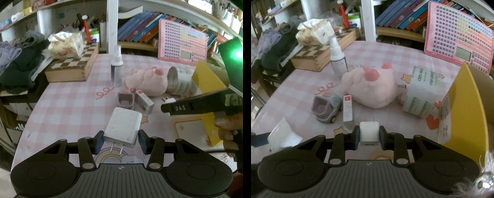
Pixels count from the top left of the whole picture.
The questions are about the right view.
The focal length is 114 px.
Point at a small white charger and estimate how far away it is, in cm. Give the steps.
Pixel: (368, 132)
Edge pixels: (368, 121), (369, 145)
Size in the image = √((369 - 368)² + (145 - 121)²) = 24 px
Physical size ≈ 2.9 cm
Distance = focal length · physical size / size in the image = 114 · 2.9 / 24 = 13.8 cm
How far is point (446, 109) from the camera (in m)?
0.16
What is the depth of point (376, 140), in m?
0.12
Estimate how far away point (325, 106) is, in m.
0.19
